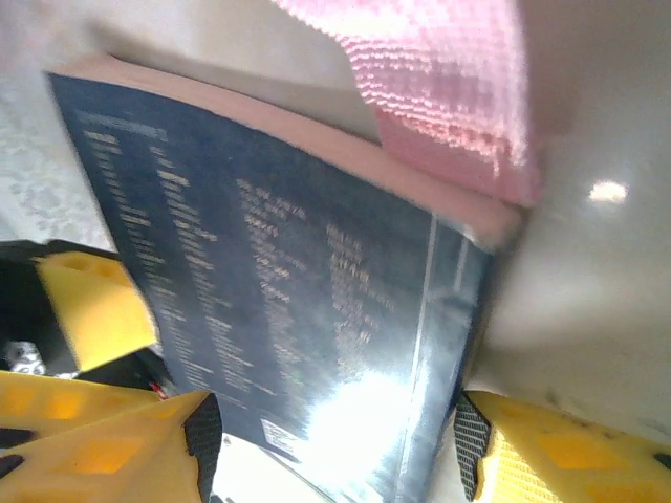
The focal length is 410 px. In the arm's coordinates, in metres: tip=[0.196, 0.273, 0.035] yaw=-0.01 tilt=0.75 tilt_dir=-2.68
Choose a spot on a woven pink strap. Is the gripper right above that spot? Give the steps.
Woven pink strap: at (440, 94)
Where the gripper would land: (385, 356)
Error right in the picture ≈ -0.001 m
Error up in the picture ≈ 0.064 m
Picture right, in the arm's axes = (cos(yaw), sin(yaw)) = (cos(-0.01), sin(-0.01)) = (1.000, -0.010)
Picture up, in the arm's axes = (-sin(yaw), cos(yaw)) = (0.010, 1.000)
Move = error right × picture right + error up × picture up = -0.001 × (1.000, -0.010) + 0.064 × (0.010, 1.000) = (0.000, 0.064) m
Target = tip + move = (0.196, 0.273) + (0.000, 0.064) = (0.196, 0.337) m
Length of the move = √(0.000² + 0.064²) = 0.064 m
Lined up (within 0.02 m)? 0.064 ≥ 0.02, so no
